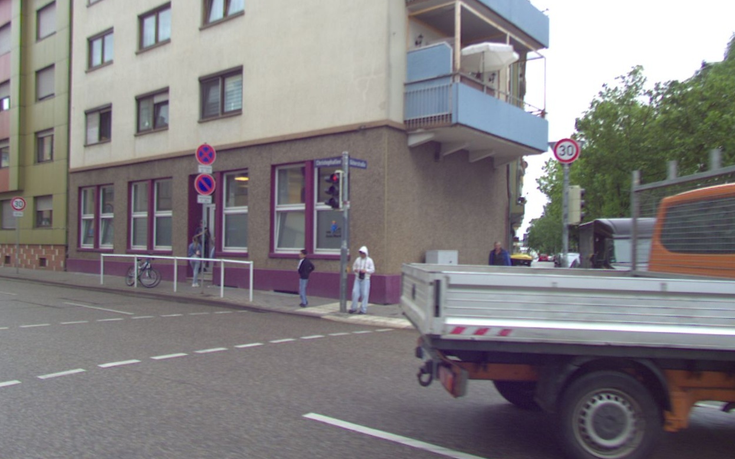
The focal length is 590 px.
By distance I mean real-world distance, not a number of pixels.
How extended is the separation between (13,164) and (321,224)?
2035 cm

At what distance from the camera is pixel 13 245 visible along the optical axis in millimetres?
28484

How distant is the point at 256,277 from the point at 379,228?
15.2 ft

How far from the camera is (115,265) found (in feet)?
73.7

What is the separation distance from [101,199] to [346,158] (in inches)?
585

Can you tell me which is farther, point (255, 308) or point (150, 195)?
point (150, 195)

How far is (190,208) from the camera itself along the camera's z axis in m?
19.9

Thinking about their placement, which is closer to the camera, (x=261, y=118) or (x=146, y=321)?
(x=146, y=321)

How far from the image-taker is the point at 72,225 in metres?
24.8

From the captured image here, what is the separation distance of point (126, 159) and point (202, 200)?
7.83 metres

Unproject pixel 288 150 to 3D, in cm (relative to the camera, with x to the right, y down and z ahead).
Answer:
(-229, -223, 1693)

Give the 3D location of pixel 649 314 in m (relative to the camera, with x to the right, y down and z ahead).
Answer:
(1.70, 0.50, 3.72)

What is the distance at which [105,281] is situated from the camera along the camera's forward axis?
69.4ft

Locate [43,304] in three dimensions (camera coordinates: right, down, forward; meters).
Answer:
(-7.87, 1.77, 13.70)

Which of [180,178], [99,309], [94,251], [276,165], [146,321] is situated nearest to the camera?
[146,321]

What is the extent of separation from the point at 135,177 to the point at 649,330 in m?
21.0

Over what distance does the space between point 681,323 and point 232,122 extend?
1649 cm

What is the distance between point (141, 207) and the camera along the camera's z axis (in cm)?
2298

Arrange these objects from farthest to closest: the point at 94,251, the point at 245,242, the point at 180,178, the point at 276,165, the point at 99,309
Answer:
the point at 94,251 > the point at 180,178 > the point at 245,242 > the point at 276,165 > the point at 99,309

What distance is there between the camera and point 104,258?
75.7ft

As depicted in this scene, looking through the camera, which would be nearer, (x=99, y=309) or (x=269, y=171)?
(x=99, y=309)

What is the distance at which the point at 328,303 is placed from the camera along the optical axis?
1545cm

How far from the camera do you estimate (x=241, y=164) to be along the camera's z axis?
59.5ft
